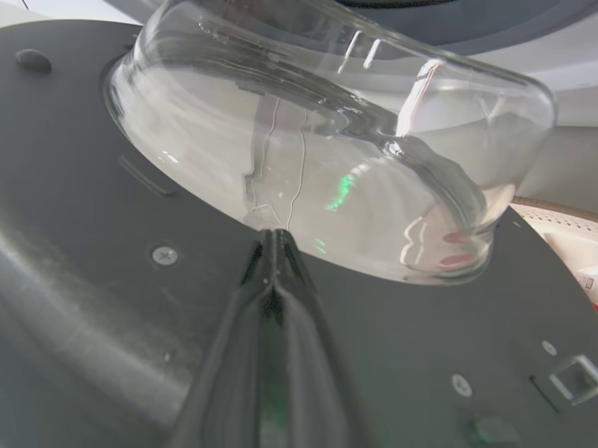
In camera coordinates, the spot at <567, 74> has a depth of 310 mm.
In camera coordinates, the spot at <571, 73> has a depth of 306 mm.
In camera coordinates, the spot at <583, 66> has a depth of 292 mm.
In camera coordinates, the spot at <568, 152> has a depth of 511 mm.
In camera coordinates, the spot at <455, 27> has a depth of 311 mm.
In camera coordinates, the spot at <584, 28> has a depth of 246 mm.
